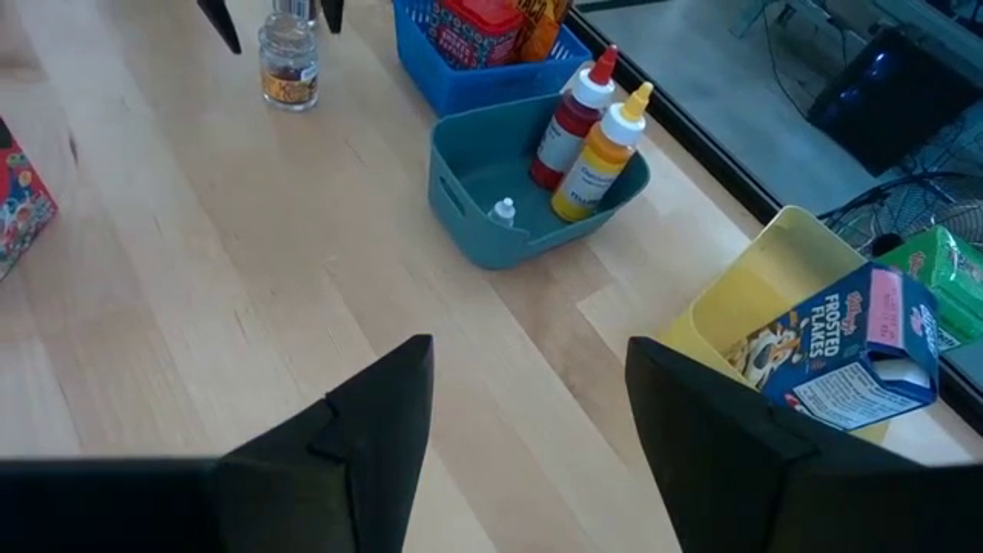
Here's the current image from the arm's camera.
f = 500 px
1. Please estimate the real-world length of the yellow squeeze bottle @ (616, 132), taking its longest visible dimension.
4.6 inches.
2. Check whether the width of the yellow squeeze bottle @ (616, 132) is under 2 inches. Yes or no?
Yes.
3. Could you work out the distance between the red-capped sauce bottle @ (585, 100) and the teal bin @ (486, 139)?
3.1 inches.
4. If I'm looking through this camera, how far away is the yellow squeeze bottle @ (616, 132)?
13.1 inches.
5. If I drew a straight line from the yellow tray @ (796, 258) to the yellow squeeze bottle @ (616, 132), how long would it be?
7.6 inches.
